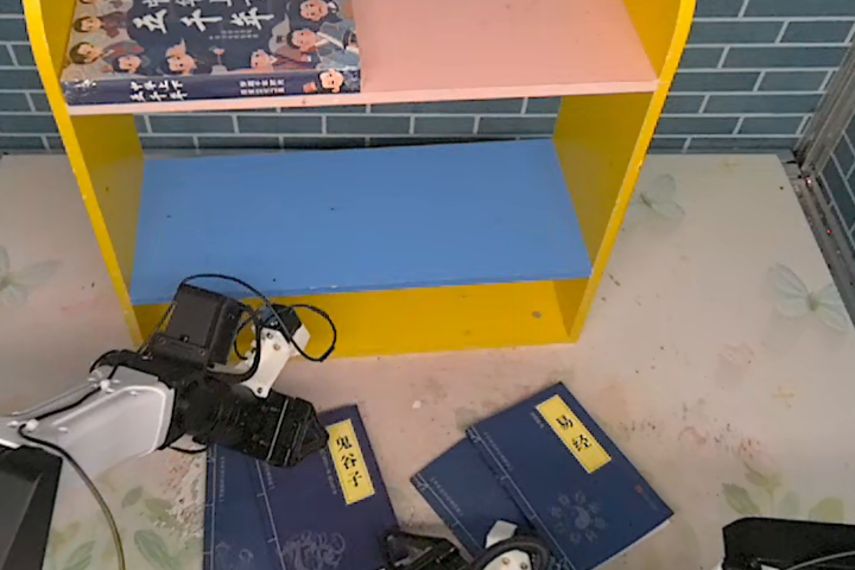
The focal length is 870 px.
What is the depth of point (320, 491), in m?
0.909
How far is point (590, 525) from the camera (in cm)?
87.6
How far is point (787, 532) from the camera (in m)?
0.497
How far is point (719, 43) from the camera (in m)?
1.137
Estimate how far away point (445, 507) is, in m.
0.906
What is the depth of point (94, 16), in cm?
74.2
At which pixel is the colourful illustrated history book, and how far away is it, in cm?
(206, 23), 73.6 cm
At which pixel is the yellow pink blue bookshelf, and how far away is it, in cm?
(462, 196), 102.8 cm
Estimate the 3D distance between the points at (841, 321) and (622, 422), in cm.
33.0
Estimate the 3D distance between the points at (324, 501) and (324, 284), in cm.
22.4
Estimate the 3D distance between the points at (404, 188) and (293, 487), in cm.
36.1
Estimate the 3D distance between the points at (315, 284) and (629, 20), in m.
0.407
